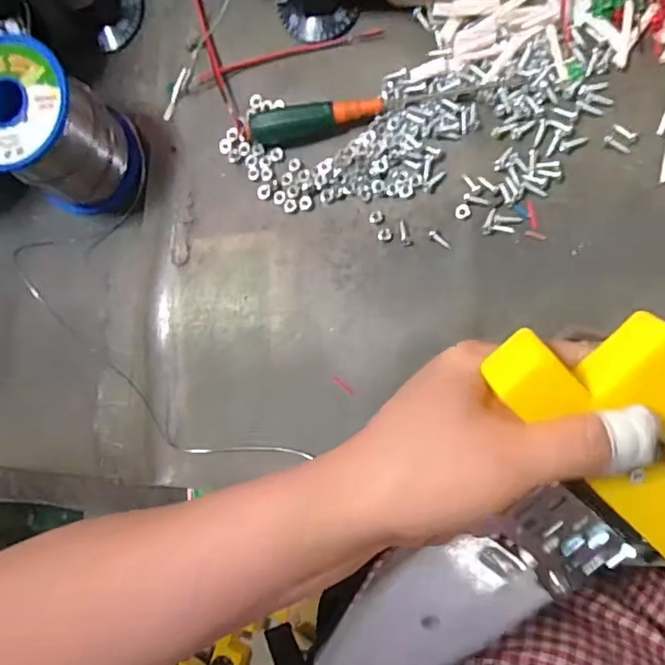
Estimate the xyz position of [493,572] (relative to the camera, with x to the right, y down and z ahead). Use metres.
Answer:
(0.071, 0.106, 0.226)

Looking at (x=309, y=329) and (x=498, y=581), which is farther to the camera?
(x=309, y=329)

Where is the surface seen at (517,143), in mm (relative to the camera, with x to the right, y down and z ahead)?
(98, -97, 295)

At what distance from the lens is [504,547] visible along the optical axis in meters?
0.225

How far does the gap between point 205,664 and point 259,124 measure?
3.374ft

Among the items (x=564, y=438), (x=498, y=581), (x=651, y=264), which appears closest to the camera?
(x=564, y=438)

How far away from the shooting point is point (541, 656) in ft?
0.946

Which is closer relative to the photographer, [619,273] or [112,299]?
[619,273]

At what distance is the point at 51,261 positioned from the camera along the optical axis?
0.328 m

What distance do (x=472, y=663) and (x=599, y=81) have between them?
32.6 centimetres

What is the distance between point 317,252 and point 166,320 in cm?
9.4

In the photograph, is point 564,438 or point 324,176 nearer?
point 564,438

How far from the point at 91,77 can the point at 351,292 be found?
197 millimetres

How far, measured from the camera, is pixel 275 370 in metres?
0.314

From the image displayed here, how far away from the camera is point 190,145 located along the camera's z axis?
13.61 inches

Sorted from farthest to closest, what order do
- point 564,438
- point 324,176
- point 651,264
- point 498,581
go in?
point 324,176, point 651,264, point 498,581, point 564,438

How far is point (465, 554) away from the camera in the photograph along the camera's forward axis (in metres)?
0.225

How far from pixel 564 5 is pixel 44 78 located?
25.9 cm

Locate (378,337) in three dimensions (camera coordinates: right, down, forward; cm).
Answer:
(2.6, 0.4, 30.2)

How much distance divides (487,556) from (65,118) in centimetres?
29.0

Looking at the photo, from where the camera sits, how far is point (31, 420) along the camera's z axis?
347 millimetres

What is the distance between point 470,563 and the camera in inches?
8.89

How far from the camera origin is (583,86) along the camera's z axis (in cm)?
29.0
